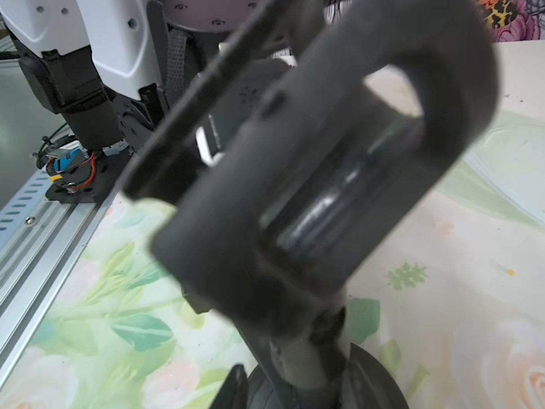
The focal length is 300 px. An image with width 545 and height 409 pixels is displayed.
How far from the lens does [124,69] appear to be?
0.213 metres

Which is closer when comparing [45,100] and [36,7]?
[36,7]

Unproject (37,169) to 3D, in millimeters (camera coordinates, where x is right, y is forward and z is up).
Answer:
(-308, 422, 43)

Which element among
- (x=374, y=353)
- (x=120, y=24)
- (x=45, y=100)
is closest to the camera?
(x=120, y=24)

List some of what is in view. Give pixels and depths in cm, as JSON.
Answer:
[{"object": "aluminium rail", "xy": [30, 287], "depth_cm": 29.6}]

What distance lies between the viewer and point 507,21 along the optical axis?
0.529m

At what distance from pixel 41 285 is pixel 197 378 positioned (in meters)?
0.183

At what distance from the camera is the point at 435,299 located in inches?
9.23

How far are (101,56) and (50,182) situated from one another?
24.6 centimetres

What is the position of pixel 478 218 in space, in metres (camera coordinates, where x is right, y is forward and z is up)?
(0.202, 0.282, -0.013)

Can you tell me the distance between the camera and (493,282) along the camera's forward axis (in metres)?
0.236

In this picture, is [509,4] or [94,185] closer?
[94,185]

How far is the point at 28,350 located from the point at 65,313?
3.2cm

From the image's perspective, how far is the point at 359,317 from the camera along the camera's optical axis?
0.770 ft

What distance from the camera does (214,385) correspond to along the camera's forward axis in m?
0.216

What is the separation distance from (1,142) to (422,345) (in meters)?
0.604

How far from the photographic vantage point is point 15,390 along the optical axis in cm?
23.7

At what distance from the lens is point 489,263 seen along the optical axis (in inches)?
9.76
